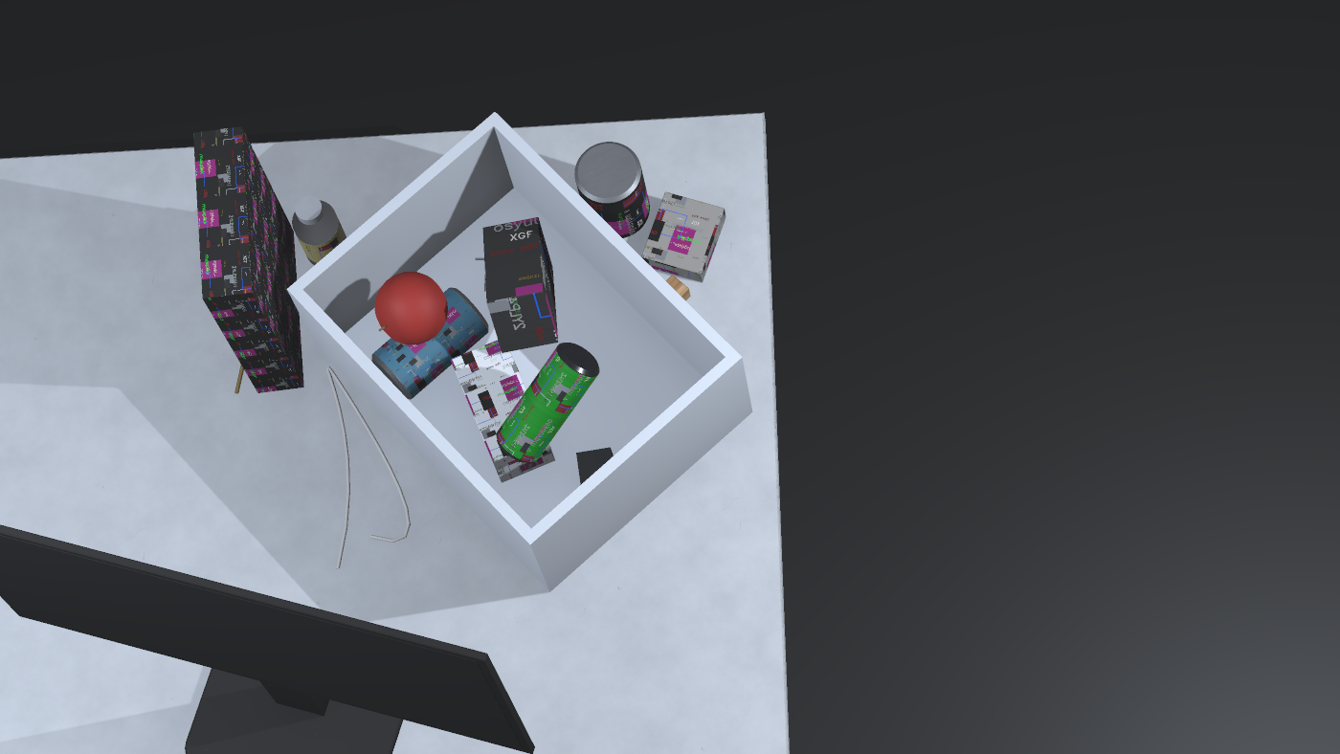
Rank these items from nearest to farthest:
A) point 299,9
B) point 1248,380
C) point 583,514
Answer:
point 583,514 < point 1248,380 < point 299,9

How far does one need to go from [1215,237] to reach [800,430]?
603mm

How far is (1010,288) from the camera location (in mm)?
4410

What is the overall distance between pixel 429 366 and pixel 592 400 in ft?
0.607

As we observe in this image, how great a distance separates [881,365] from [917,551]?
0.259m

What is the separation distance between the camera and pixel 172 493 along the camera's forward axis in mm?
3725

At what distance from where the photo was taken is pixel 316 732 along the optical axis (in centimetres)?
360.3

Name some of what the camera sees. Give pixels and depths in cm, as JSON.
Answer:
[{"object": "box", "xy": [683, 236], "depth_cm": 374.9}]

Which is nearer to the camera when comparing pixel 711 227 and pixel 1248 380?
pixel 711 227

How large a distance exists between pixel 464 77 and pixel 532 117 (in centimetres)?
11.4

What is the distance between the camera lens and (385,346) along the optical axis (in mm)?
3699

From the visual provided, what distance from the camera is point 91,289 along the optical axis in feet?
12.536

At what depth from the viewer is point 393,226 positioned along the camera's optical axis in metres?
3.661

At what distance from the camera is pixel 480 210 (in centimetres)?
379.3

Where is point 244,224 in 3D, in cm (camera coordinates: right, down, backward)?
(-44.6, -16.0, -351.6)

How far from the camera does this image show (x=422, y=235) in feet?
12.245

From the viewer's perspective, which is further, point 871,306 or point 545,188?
point 871,306

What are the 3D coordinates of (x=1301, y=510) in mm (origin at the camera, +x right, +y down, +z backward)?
(803, 170, -4269)
